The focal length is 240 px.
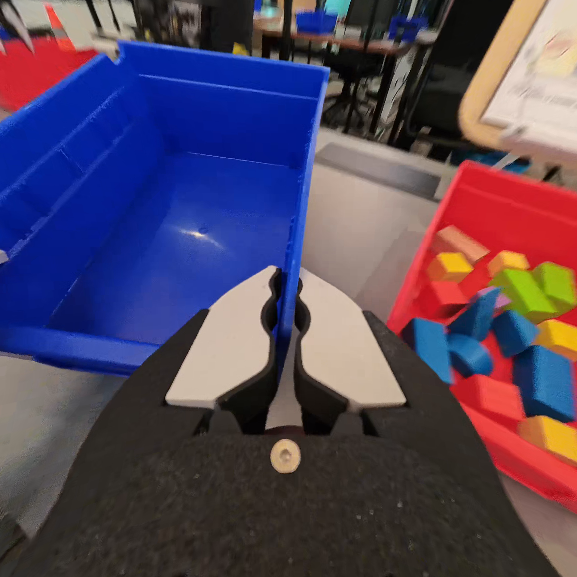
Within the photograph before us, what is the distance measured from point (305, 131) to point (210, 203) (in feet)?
0.443

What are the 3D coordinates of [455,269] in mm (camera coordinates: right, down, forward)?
(197, -22, 285)

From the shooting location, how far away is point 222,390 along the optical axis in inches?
2.57

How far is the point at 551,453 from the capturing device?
7.12 inches

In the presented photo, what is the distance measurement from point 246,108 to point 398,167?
378mm

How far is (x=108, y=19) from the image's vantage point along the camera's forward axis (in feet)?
5.366

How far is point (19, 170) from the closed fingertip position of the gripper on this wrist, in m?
0.198

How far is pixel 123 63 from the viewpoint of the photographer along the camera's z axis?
231 millimetres

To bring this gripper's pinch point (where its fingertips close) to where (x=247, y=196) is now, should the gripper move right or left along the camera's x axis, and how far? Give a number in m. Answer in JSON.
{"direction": "left", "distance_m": 0.046}

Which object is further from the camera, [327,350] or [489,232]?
[489,232]

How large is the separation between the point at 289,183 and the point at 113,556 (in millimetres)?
312

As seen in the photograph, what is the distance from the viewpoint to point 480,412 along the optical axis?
0.195 meters

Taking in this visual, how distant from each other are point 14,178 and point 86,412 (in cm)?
18.1

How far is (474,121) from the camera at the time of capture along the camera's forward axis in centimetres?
32.0

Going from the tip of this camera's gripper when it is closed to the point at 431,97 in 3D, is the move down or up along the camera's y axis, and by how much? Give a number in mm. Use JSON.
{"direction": "up", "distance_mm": 930}

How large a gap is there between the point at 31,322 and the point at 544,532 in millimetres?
404

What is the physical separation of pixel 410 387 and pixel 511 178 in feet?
1.162

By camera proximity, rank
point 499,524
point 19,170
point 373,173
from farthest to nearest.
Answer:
point 373,173, point 19,170, point 499,524

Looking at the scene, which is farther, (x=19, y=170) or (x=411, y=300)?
(x=411, y=300)

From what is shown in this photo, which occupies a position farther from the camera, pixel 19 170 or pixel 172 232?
pixel 172 232

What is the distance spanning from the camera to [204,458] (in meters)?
0.049

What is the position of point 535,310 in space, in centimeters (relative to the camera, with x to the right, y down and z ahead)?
(26.1, 2.3, 25.5)

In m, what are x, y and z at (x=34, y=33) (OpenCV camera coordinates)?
(-1.883, -1.886, 1.792)

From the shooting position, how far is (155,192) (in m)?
0.272

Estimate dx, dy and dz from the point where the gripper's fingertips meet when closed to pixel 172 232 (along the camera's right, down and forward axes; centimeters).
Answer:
(-11.7, -4.7, 10.3)

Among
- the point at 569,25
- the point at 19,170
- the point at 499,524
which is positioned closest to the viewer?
the point at 499,524

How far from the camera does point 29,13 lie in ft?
6.926
